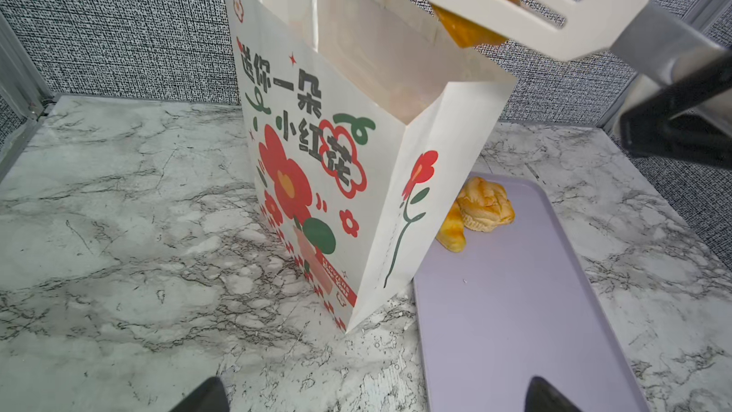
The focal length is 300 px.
<question>how far are the fingertips from the lilac cutting board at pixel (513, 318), in cm? Format: JSON</question>
<answer>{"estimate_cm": 36.1}</answer>
<question>To get my fingers lined up with the white paper bag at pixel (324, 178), which way and how far do I move sideways, in cm? Format: JSON Positive means left.</question>
<answer>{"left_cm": 3.3}</answer>
<question>Determine, in the wrist camera frame, whether the TCP must shift up or down to point straight at the white paper bag. Format: JSON</question>
<answer>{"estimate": "up"}</answer>
